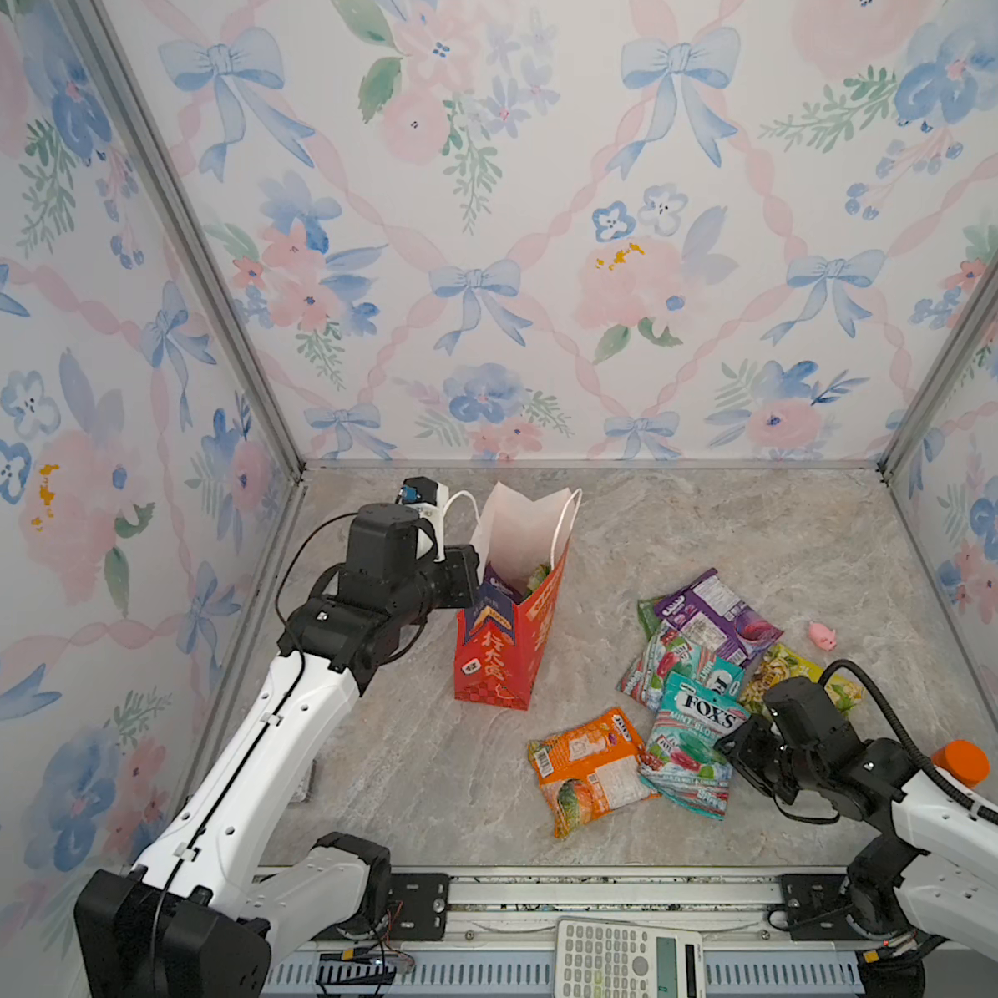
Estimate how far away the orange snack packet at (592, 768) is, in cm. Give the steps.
Opposite edges: (575, 724), (608, 813)
True size ≈ 12.0 cm
Size in pixels = √((608 - 575)² + (813 - 724)²) = 95 px
Focal length ≈ 620 px
Distance from the camera = focal length × true size / size in pixels = 620 × 12.0 / 95 = 78.3 cm
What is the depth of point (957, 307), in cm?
100.3
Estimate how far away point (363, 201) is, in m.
0.893
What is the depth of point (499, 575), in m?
0.983
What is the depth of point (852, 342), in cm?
106.3
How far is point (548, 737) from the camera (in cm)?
87.5
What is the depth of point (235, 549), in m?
1.066
